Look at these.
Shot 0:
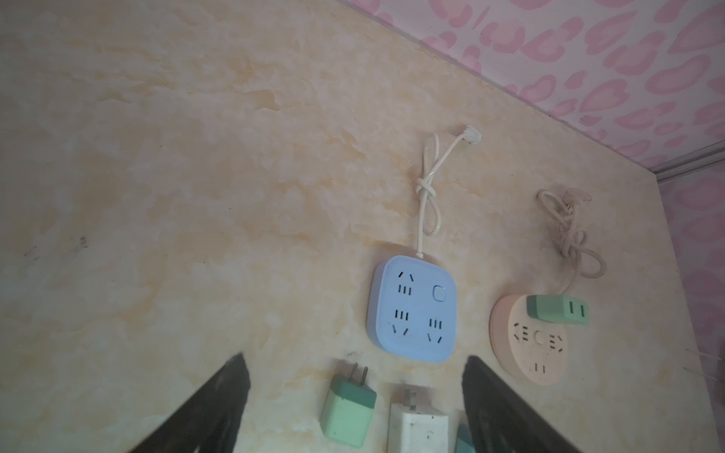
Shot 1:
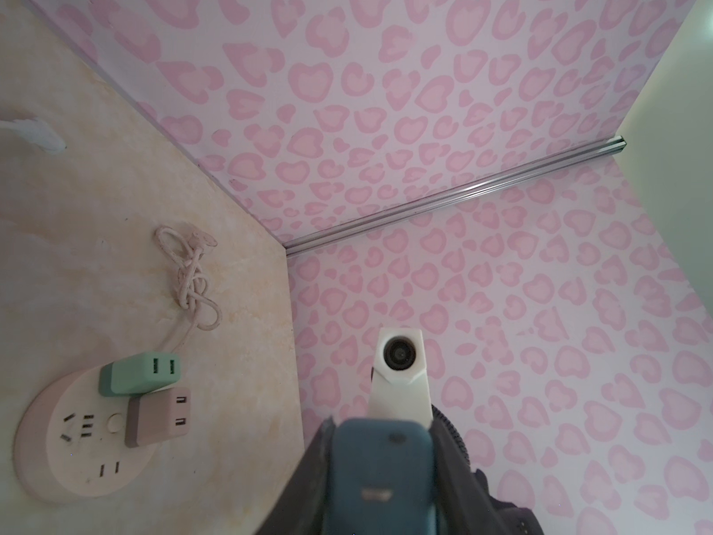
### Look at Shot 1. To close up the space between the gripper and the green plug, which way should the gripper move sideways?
left

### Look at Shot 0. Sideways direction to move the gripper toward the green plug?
right

